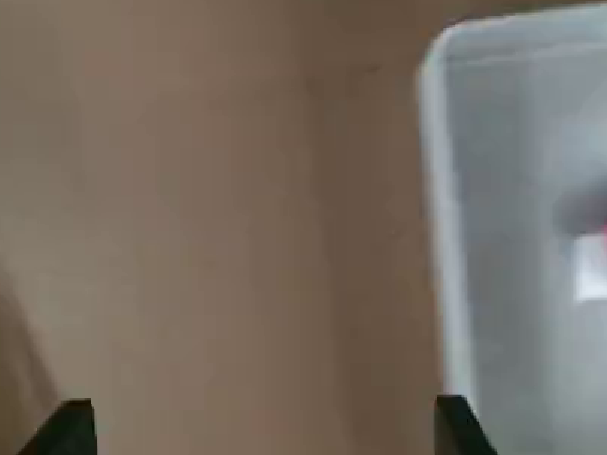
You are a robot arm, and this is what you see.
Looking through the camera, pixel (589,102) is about 376 millimetres away.
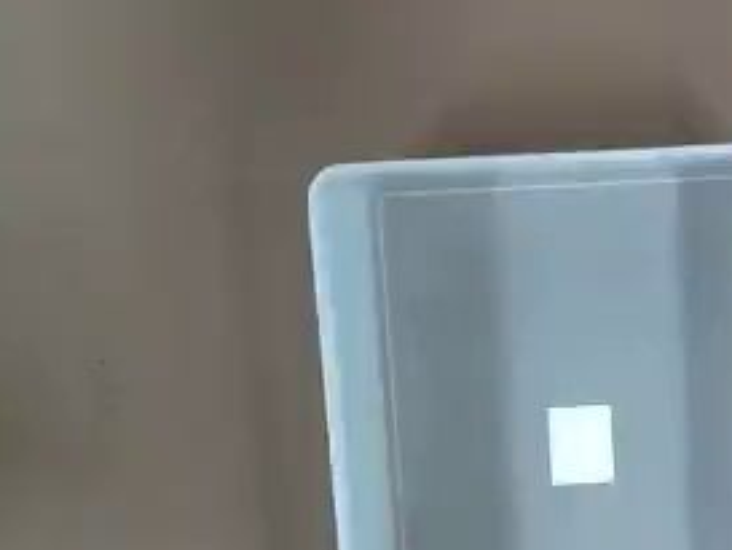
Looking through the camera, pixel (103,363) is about 619 millimetres away.
